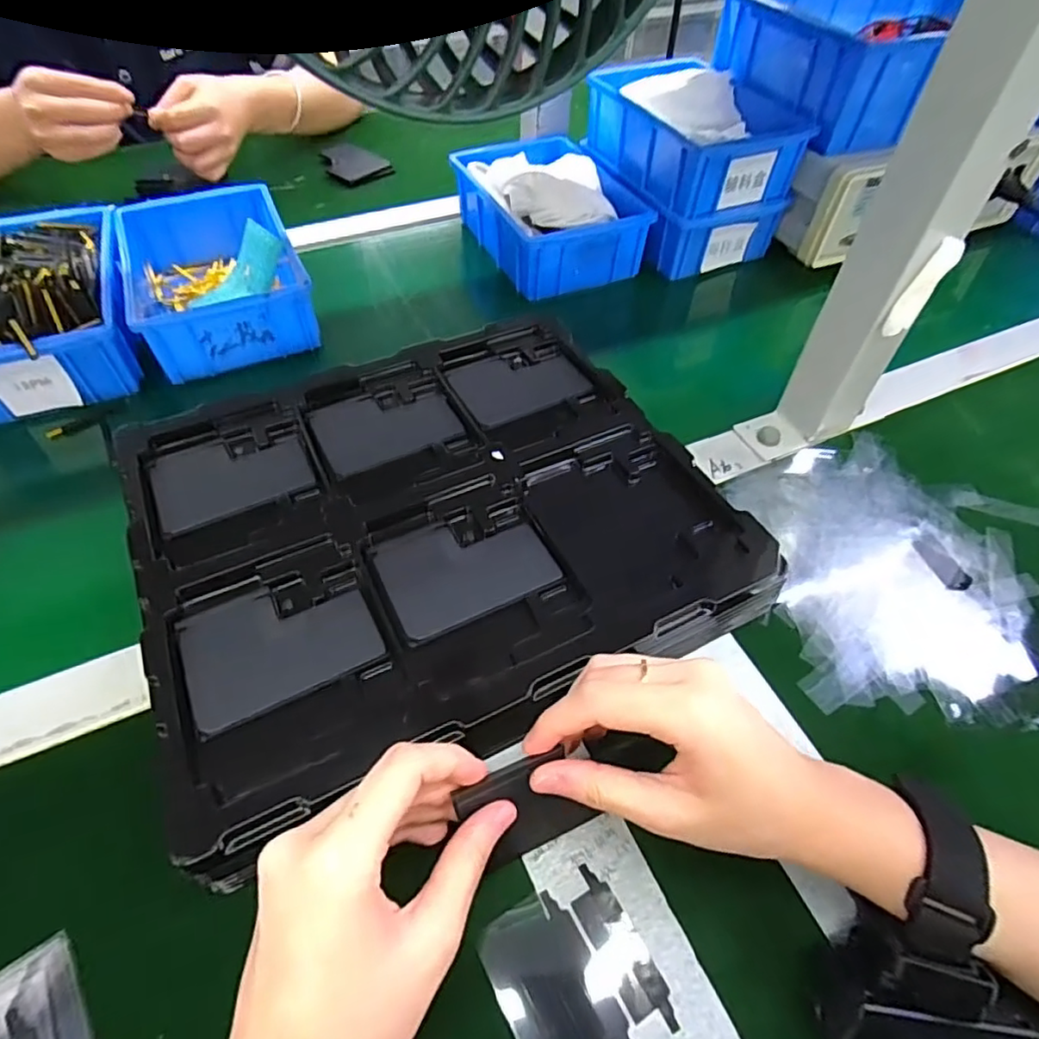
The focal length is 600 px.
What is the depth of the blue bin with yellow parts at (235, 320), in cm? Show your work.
Edge pixels: (124, 307), (308, 272)
True span ≈ 16.8 cm
Apparent span = √((308 - 124)² + (307 - 272)²) = 187 px
Depth = focal length · true span / apparent span = 600 · 16.8 / 187 = 53.9 cm
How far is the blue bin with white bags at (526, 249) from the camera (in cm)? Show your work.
Edge pixels: (461, 218), (655, 218)
True span ≈ 19.9 cm
Apparent span = 655 - 461 = 194 px
Depth = focal length · true span / apparent span = 600 · 19.9 / 194 = 61.5 cm
